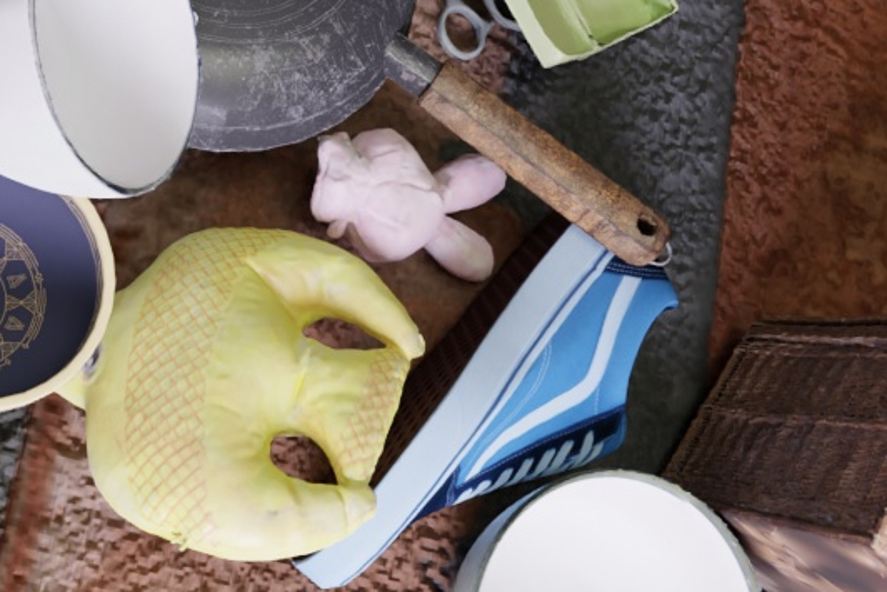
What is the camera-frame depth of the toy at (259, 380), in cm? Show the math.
Edge pixels: (62, 394), (402, 394)
Actual size across the view ≈ 14.6 cm
Size in the image = 402 - 62 = 340 px
Focal length ≈ 1530 px
Distance from the camera = focal length * actual size / size in the image = 1530 * 14.6 / 340 = 65.7 cm
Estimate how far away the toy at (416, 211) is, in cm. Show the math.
Edge pixels: (317, 148), (504, 187)
Actual size across the view ≈ 9.1 cm
Size in the image = sqrt((504 - 317)^2 + (187 - 148)^2) = 191 px
Distance from the camera = focal length * actual size / size in the image = 1530 * 9.1 / 191 = 72.9 cm
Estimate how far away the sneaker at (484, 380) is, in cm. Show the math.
Edge pixels: (610, 251), (319, 587)
Actual size across the view ≈ 20.5 cm
Size in the image = sqrt((610 - 319)^2 + (587 - 251)^2) = 444 px
Distance from the camera = focal length * actual size / size in the image = 1530 * 20.5 / 444 = 70.6 cm
